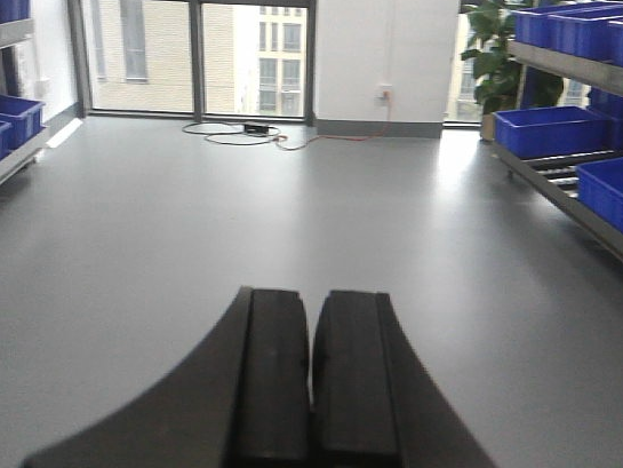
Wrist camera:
Give the range difference of point 38,266 relative to point 551,363. In metres, please.
approximately 0.34 meters
Which is at less depth: point 330,403 or point 509,428?
point 330,403
What's the straight distance from point 85,61 over to point 509,428? In metres, please.
approximately 3.53 meters
Point 143,290 to point 551,363, how far? In metres, please.
approximately 1.28 meters
In terms of distance from the camera, does point 143,290 exceed point 85,61? Answer yes or no.
no
Compute the depth of point 376,48 in camera coordinates. In metres, please.
approximately 3.64 meters
How far is point 330,403 to point 38,266? In metres, please.
approximately 2.14 meters
